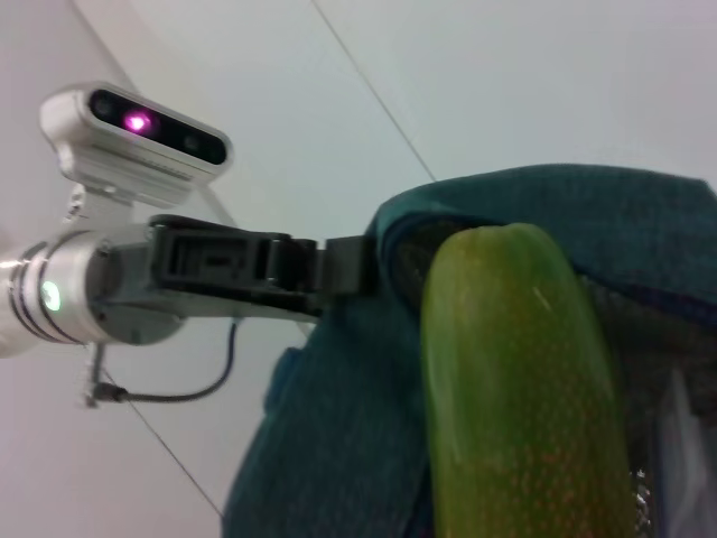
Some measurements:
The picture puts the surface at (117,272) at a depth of 0.9ft.
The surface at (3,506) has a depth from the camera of 4.1ft.
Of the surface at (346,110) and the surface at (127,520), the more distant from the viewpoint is the surface at (127,520).
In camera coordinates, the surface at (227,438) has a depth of 4.4ft.
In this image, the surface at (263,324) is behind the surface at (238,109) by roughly 1.6ft.
